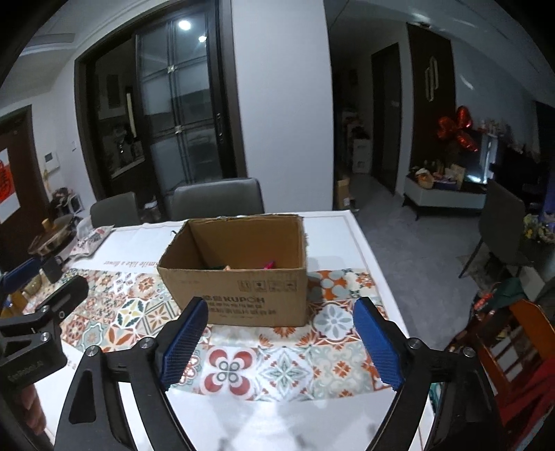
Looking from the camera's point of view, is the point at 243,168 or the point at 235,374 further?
the point at 243,168

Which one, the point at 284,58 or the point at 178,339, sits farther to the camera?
the point at 284,58

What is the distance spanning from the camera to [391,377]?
2.52 inches

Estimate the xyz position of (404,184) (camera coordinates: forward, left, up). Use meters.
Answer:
(2.164, -1.462, 0.649)

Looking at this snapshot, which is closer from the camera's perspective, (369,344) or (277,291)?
(369,344)

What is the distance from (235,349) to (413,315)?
1228mm

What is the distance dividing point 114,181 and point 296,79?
6.512 ft

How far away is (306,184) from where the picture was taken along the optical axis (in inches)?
57.36

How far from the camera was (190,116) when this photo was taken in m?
1.265

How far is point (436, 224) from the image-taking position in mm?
1919

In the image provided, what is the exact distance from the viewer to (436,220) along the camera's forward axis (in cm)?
198.0

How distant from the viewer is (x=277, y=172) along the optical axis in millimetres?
1415

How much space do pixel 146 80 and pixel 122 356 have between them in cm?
187.4

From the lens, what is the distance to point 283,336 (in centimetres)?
35.0

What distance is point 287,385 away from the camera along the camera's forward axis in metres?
0.273

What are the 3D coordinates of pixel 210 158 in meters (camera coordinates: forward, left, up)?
(1.454, 0.521, 0.603)

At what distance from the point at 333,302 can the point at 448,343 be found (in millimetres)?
1115
